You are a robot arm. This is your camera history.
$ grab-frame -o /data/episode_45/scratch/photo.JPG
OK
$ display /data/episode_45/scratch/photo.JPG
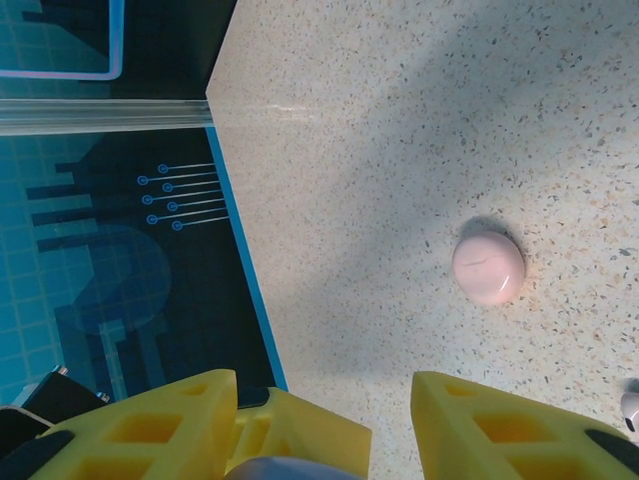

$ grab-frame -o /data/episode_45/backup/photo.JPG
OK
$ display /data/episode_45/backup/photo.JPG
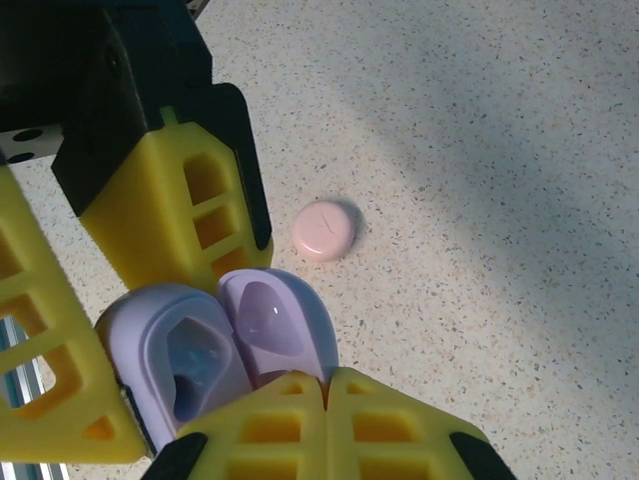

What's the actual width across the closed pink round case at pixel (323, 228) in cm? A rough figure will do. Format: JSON {"result_cm": 5}
